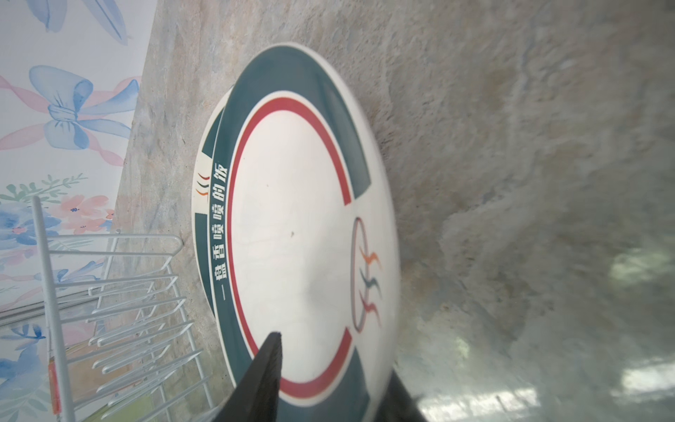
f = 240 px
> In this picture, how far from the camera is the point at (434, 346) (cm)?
11.1
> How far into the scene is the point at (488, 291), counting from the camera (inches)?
3.8
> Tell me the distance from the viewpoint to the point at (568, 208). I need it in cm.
8.0
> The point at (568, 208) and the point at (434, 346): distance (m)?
0.075
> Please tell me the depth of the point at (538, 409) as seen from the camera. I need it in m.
0.089
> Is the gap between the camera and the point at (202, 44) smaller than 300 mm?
Yes
